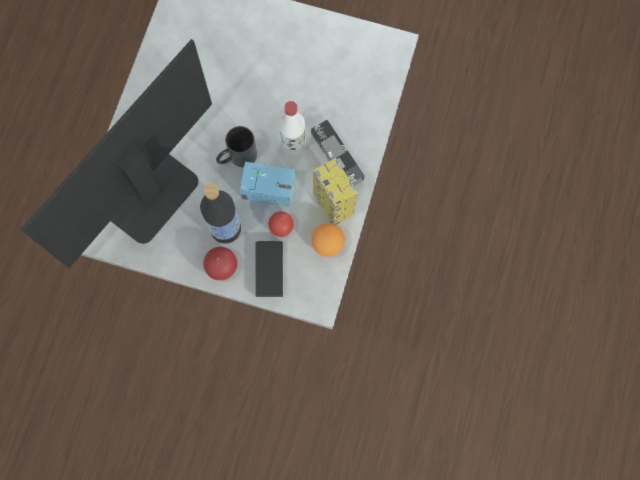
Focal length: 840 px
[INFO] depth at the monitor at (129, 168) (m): 1.81
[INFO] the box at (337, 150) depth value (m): 2.08
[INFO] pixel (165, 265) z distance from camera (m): 2.04
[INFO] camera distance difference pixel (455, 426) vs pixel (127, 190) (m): 0.90
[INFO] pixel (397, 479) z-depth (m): 2.80
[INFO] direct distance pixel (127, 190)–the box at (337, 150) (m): 0.52
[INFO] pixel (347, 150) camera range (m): 2.08
